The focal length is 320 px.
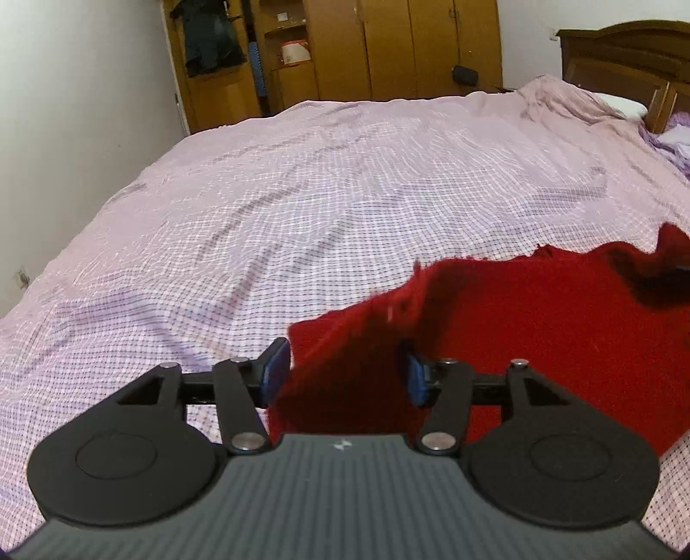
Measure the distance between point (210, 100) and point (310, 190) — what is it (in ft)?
9.962

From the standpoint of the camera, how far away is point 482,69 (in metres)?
2.204

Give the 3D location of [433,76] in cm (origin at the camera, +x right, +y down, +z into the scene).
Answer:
(74.8, -167.7, 226.0)

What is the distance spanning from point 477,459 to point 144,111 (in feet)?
10.314

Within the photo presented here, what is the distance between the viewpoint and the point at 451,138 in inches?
27.01

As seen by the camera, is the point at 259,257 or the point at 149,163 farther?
the point at 149,163

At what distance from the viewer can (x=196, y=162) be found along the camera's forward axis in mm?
801

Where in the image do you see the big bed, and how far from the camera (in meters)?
(302, 207), 0.473 meters

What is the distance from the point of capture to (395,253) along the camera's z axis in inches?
14.00

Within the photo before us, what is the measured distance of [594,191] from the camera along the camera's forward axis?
16.63 inches

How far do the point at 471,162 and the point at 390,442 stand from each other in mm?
585

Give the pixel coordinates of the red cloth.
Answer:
[539, 328]

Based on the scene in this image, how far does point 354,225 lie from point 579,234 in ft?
1.005

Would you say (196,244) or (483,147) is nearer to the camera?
(196,244)

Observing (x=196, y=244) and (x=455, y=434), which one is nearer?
(x=455, y=434)

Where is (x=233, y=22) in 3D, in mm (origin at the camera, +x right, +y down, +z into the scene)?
(-1019, -2341, 2150)

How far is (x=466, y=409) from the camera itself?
0.239 ft

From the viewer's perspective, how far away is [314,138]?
79.5cm

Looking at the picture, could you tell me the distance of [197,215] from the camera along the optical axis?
0.503 m
